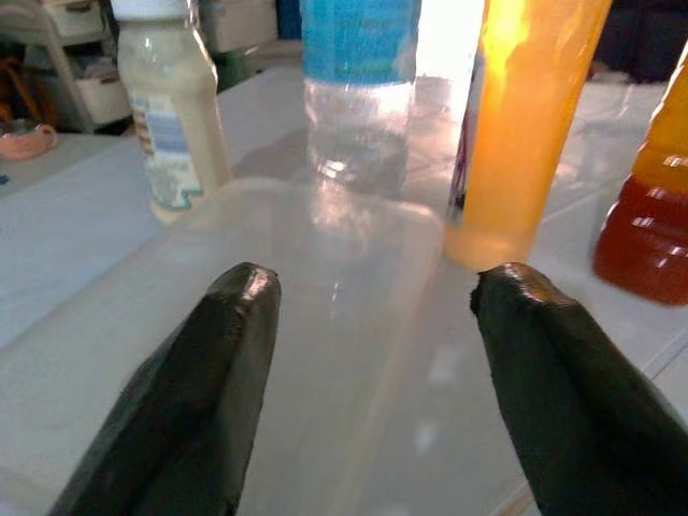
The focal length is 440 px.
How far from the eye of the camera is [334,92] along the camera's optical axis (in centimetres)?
22.9

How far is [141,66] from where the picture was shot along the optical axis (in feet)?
0.721

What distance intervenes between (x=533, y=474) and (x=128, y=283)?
0.212m

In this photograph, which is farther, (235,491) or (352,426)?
(352,426)

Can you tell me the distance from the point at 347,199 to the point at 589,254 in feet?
0.484

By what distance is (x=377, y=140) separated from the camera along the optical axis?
23.1 centimetres

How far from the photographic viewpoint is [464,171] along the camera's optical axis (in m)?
0.243

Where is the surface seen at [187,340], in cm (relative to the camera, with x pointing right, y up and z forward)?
(-2.4, -1.3, 6.6)

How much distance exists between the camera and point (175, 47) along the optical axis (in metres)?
0.214

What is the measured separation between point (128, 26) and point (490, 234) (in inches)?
8.52

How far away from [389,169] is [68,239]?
0.659ft

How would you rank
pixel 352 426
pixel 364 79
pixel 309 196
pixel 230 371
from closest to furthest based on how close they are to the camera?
pixel 230 371 → pixel 352 426 → pixel 364 79 → pixel 309 196

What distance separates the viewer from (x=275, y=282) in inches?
3.87

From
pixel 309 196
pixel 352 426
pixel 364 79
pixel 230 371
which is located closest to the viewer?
pixel 230 371

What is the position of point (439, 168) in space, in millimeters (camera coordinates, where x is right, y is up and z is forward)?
(77, 73, 361)

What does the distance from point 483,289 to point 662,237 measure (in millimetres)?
172

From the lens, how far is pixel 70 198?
314 millimetres

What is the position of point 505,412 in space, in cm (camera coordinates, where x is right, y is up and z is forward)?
(3.2, -3.1, 8.7)

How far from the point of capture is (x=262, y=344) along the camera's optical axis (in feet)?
0.269

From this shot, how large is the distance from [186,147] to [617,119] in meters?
0.457

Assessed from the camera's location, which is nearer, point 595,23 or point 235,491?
point 235,491

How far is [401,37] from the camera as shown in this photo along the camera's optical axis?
7.84 inches

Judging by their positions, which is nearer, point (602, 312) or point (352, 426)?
point (352, 426)
